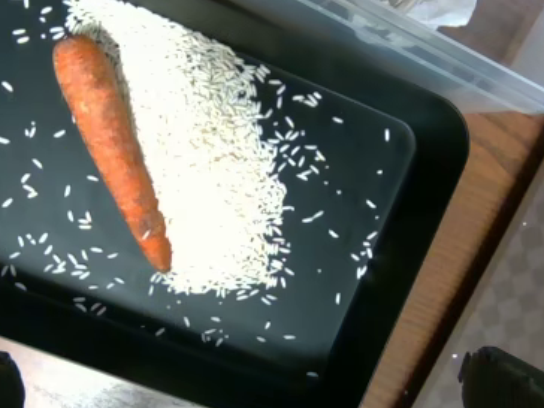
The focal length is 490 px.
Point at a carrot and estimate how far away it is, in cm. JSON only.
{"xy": [82, 68], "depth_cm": 23.5}
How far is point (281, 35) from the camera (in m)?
0.249
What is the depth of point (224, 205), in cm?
27.3
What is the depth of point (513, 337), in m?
0.294
